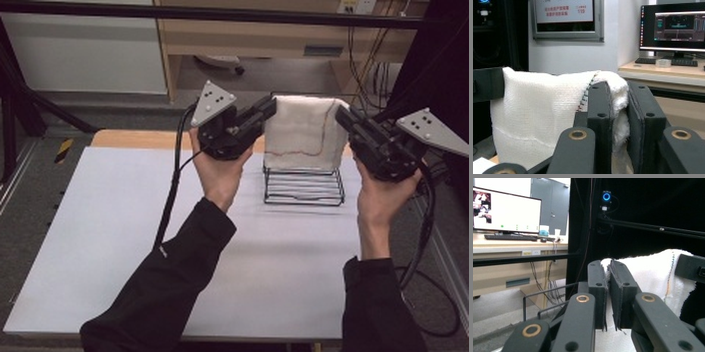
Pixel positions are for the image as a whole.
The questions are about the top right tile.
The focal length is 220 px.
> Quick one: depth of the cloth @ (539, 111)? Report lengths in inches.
About 6.4in
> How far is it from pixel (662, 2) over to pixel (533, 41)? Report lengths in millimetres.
About 1156mm
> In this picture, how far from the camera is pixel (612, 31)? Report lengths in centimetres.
About 147.3cm
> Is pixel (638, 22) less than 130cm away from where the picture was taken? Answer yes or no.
No
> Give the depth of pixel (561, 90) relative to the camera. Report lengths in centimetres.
About 14.5cm
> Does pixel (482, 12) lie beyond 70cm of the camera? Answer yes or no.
Yes
